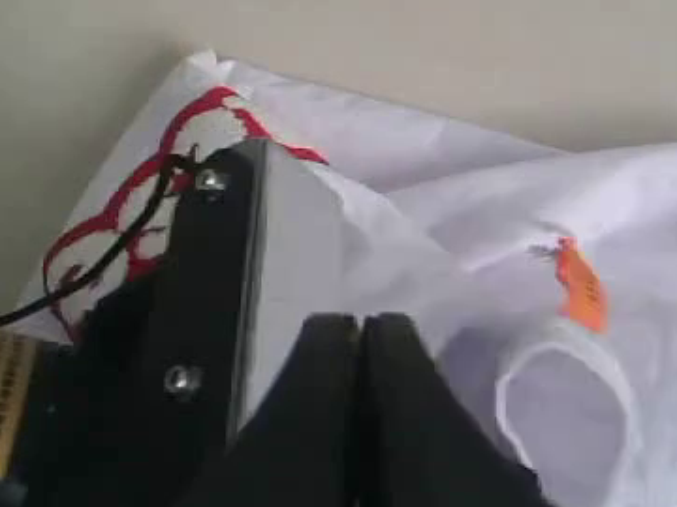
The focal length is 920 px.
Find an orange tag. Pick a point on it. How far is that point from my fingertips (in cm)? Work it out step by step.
Where the fingertips would meet: pixel (352, 372), depth ≈ 12.0 cm
Orange tag: pixel (587, 297), depth ≈ 37.5 cm
Ahead = object depth - fingertip depth = 37.5 - 12.0 = 25.5 cm
Right of the fingertips ≈ 9.4 cm
Down from the fingertips ≈ 3.7 cm
Distance = √(ahead² + right² + down²) = √(25.5² + 9.4² + 3.7²) = 27.4 cm
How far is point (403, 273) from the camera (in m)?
0.391
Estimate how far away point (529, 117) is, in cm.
41.8
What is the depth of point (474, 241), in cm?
39.0
